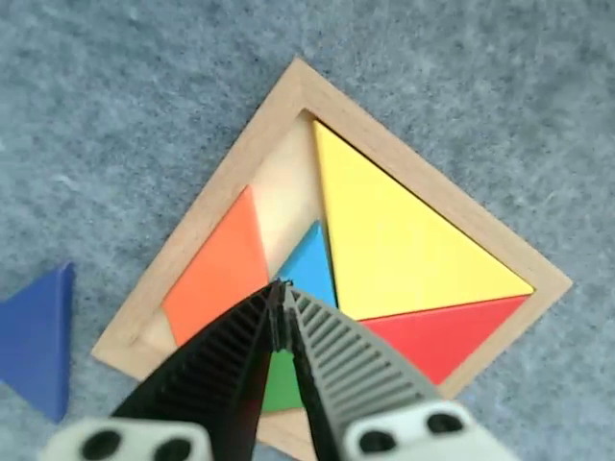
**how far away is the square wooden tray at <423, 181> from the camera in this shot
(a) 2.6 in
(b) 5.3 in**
(b) 5.3 in

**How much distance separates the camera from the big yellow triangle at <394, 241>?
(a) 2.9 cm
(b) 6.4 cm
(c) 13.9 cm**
(c) 13.9 cm

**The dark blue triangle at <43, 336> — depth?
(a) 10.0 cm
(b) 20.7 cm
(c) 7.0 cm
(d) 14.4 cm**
(d) 14.4 cm

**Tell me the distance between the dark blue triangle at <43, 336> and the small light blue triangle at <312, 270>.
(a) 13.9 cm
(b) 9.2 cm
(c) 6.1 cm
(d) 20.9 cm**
(b) 9.2 cm

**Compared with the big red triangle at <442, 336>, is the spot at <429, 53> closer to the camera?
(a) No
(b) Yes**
(b) Yes

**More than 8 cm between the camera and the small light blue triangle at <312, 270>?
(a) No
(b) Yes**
(b) Yes

